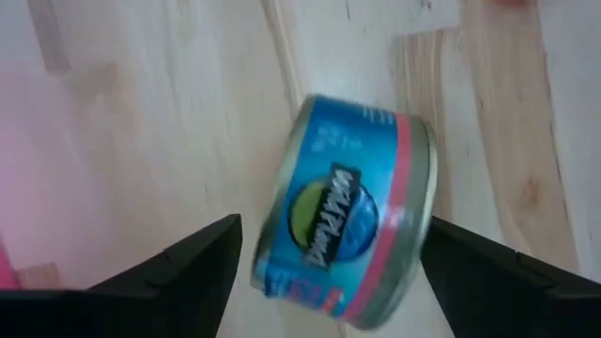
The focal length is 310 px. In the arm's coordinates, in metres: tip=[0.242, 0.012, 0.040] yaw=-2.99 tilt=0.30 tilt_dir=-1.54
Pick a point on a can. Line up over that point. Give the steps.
Can: at (345, 229)
Where the gripper would land: (331, 224)
Offset right in the picture ≈ 0.001 m
Offset up in the picture ≈ 0.004 m
Picture right, in the arm's axes = (cos(yaw), sin(yaw)) = (cos(-2.99), sin(-2.99)) = (-0.989, -0.151)
Picture up, in the arm's axes = (-sin(yaw), cos(yaw)) = (0.151, -0.989)
Move = offset right × picture right + offset up × picture up = 0.001 × (-0.989, -0.151) + 0.004 × (0.151, -0.989) = (0.000, -0.004) m
New position = tip + move = (0.242, 0.012) + (0.000, -0.004) = (0.242, 0.008) m
Length of the move = √(0.000² + (-0.004)²) = 0.004 m
Already lined up (within 0.02 m)? 0.004 < 0.02, so yes
